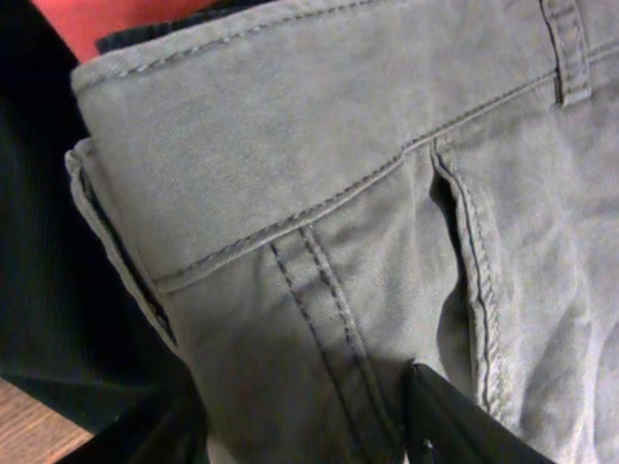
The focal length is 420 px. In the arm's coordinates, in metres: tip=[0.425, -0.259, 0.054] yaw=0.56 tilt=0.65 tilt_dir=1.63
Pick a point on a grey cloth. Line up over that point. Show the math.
Grey cloth: pixel (399, 182)
Going straight down, the gripper lands at: (303, 384)
Error right in the image ≈ 0.023 m
Error up in the image ≈ 0.048 m
Image right, in the arm's axes = (cos(yaw), sin(yaw)) = (cos(0.56), sin(0.56)) = (0.847, 0.531)
Image up, in the arm's axes = (-sin(yaw), cos(yaw)) = (-0.531, 0.847)
Move = error right * image right + error up * image up = 0.023 * (0.847, 0.531) + 0.048 * (-0.531, 0.847) = (-0.006, 0.053) m
Goal = tip + move = (0.425, -0.259) + (-0.006, 0.053) = (0.419, -0.206) m
Distance to move = sqrt((-0.006)^2 + 0.053^2) = 0.053 m
Already lined up (within 0.02 m)? 0.053 >= 0.02, so no
